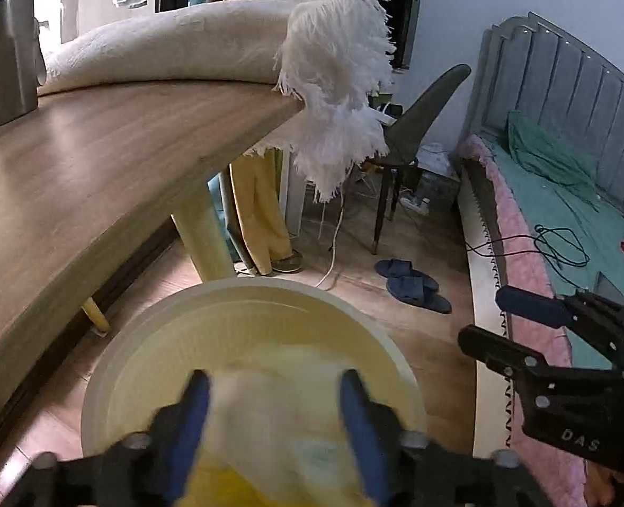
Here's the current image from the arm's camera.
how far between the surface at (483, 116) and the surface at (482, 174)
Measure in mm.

666

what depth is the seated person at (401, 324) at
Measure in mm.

Not visible

